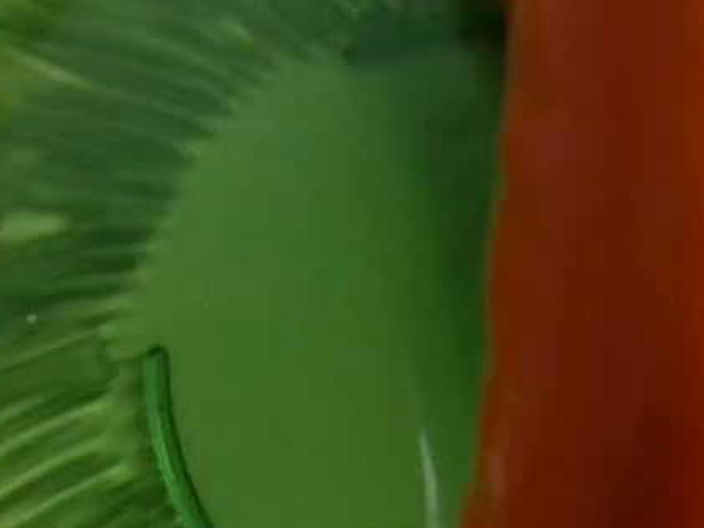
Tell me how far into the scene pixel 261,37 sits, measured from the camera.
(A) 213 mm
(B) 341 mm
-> A
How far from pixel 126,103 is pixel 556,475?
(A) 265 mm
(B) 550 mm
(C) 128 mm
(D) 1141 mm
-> C
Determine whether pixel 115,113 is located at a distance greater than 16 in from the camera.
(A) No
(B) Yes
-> A
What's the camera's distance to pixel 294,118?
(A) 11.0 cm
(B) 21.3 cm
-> B
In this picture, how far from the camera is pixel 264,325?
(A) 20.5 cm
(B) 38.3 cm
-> A
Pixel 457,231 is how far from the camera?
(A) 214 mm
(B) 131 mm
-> A
